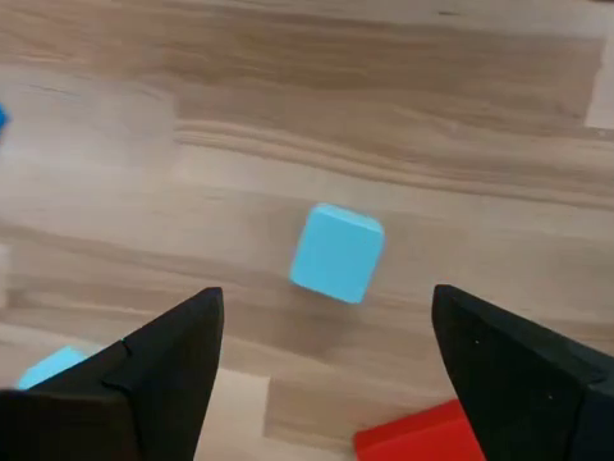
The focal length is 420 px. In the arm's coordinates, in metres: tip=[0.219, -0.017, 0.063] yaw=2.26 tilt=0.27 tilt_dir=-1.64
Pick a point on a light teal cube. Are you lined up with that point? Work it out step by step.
Light teal cube: pixel (343, 234)
Going straight down, the gripper lands at: (346, 259)
Offset right in the image ~ -0.001 m
Offset up in the image ~ 0.010 m
Image right, in the arm's axes = (cos(yaw), sin(yaw)) = (cos(2.26), sin(2.26)) = (-0.636, 0.772)
Image up, in the arm's axes = (-sin(yaw), cos(yaw)) = (-0.772, -0.636)
Move = offset right * image right + offset up * image up = -0.001 * (-0.636, 0.772) + 0.010 * (-0.772, -0.636) = (-0.007, -0.007) m
New position = tip + move = (0.219, -0.017) + (-0.007, -0.007) = (0.212, -0.024) m
Distance to move = sqrt((-0.007)**2 + (-0.007)**2) = 0.010 m
Lined up (within 0.02 m)? 0.010 < 0.02, so yes
